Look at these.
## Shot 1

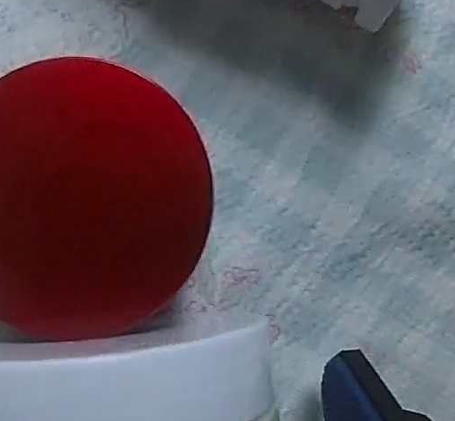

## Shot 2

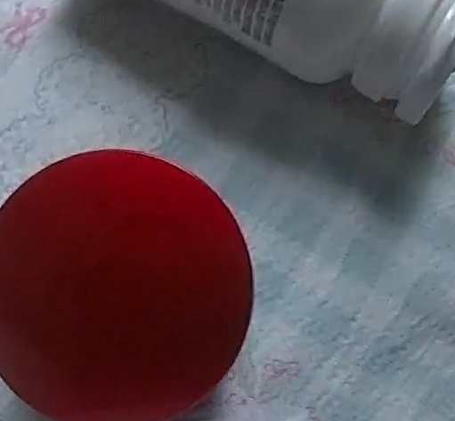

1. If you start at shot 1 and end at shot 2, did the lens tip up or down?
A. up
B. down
A
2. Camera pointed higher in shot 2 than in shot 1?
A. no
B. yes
B
